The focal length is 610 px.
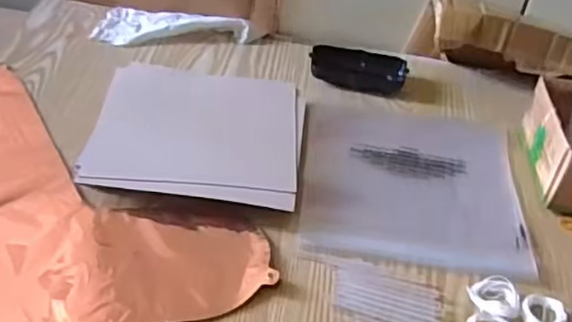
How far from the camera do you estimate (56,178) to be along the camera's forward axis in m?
0.558

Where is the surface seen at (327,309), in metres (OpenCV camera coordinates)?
(0.030, 0.114, 0.483)

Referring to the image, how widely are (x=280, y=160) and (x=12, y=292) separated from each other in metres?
0.255

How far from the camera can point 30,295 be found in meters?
0.461

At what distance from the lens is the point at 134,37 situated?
0.739 m

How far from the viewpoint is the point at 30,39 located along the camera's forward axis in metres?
0.722

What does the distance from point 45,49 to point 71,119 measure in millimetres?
141

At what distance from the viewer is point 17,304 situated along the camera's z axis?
0.455 meters

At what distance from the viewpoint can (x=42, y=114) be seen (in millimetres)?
620

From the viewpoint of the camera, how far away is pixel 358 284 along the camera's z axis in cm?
50.4

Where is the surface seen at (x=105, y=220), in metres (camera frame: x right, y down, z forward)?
(-0.156, 0.050, 0.523)

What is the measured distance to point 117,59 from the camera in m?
0.715

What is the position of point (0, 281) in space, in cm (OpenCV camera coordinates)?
(-22.2, 9.3, 47.0)

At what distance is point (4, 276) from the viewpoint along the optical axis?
474 millimetres
